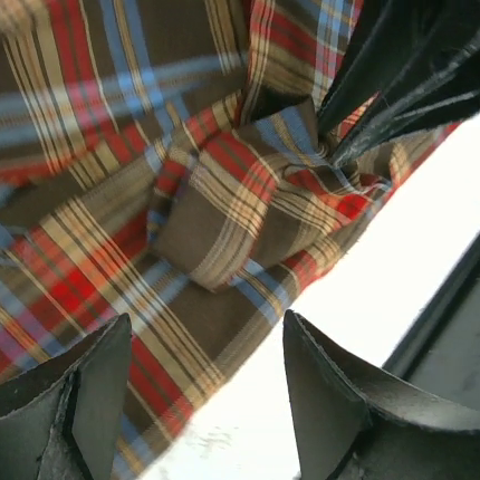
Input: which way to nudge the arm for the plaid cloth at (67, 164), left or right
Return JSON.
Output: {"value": "left"}
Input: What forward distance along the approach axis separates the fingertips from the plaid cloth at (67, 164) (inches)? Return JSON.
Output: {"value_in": 3.8}
